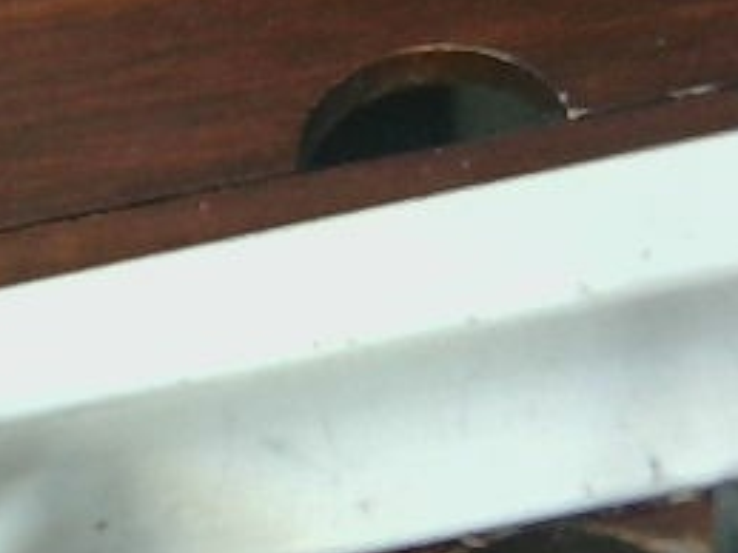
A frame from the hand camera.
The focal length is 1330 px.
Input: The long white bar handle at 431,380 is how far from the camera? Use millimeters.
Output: It's roughly 144 mm from the lens.
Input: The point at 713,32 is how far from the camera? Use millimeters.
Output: It's roughly 200 mm from the lens.
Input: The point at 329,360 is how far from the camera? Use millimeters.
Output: It's roughly 143 mm from the lens.
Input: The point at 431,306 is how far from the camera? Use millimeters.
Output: It's roughly 146 mm from the lens.
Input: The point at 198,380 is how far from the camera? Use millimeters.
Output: It's roughly 141 mm from the lens.
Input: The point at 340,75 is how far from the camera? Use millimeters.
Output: It's roughly 203 mm from the lens.
